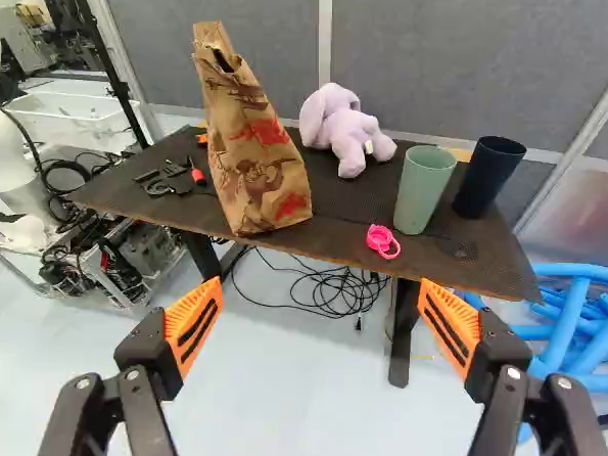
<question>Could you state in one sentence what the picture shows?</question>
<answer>The picture shows two orange-tipped grippers in front of a dark table holding various everyday items.</answer>
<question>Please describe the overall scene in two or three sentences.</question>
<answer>A dark-topped table stands against grey panels, bearing a brown paper bag, a pale purple plush toy, two cups, a bright pink item and some small tools. Black cables lie on the pale floor beneath it, with electronic equipment to the left and blue tubes to the right. Two black grippers with orange fingers extend into the foreground.</answer>
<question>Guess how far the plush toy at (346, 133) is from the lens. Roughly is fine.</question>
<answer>Approx. 27 inches</answer>
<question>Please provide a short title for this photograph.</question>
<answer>Robot Grippers Before a Cluttered Table</answer>
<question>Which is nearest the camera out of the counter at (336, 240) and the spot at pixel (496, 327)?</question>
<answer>The spot at pixel (496, 327)</answer>
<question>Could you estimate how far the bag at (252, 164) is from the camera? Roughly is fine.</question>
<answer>Approx. 17 inches</answer>
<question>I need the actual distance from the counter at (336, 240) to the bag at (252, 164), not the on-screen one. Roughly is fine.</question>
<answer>Approx. 9 inches</answer>
